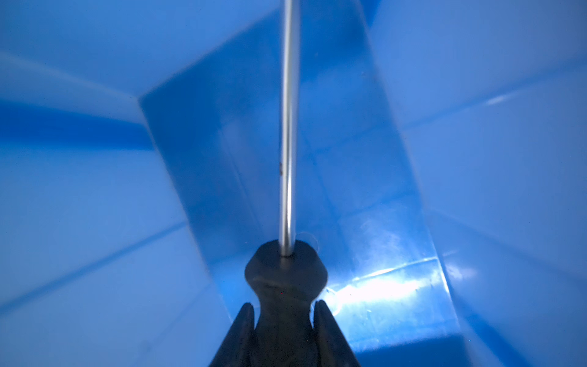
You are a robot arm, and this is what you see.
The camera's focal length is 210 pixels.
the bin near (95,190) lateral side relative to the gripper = Left
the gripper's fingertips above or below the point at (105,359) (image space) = Above
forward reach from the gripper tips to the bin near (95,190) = 1.8 centimeters
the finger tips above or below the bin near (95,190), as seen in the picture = Below
